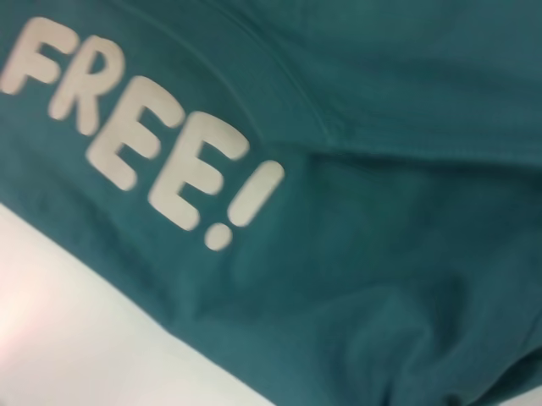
depth reading for the spot at (199, 277): 23.9 cm
the spot at (279, 222) camera distance: 23.3 cm
estimated 3D distance, the spot at (296, 258) to the spot at (106, 358): 10.6 cm
the spot at (106, 358) camera distance: 25.1 cm
estimated 3D distance, the spot at (276, 239) to the spot at (199, 277): 4.1 cm
